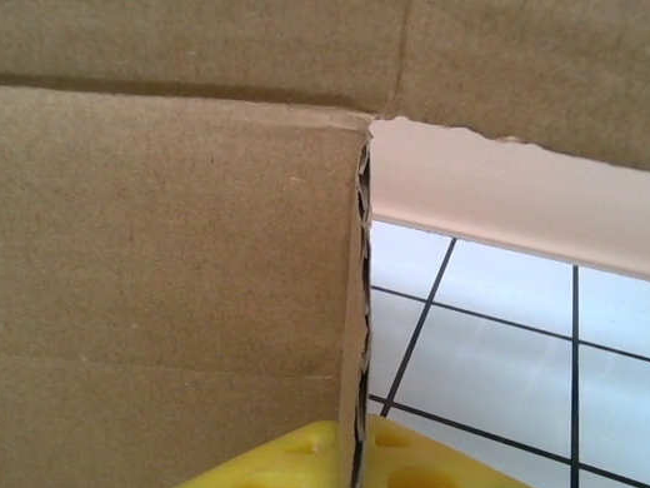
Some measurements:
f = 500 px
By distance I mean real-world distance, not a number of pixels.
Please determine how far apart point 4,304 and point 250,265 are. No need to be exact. 63 millimeters
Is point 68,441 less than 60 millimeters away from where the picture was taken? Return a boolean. false
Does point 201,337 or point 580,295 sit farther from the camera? point 580,295
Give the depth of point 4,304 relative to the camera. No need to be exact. 116 millimeters
